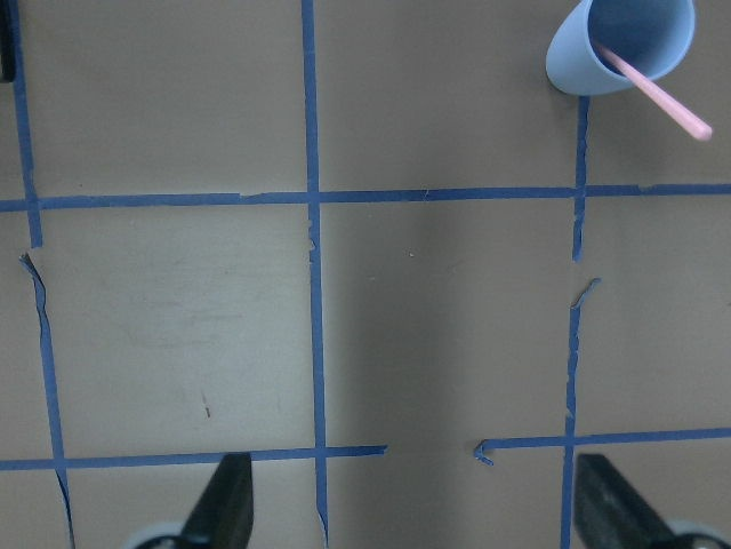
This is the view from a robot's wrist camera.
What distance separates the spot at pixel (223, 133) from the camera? It's about 45.2 centimetres away.
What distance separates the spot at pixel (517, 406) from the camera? It's about 50.4 centimetres away.
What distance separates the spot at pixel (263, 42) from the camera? It's about 44.3 centimetres away.
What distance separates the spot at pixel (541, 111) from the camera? It's about 46.5 centimetres away.
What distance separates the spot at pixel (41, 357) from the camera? It's about 47.2 centimetres away.
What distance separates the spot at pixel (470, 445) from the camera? It's about 50.7 centimetres away.
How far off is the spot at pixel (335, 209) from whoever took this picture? The camera is 46.8 centimetres from the spot at pixel (335, 209).
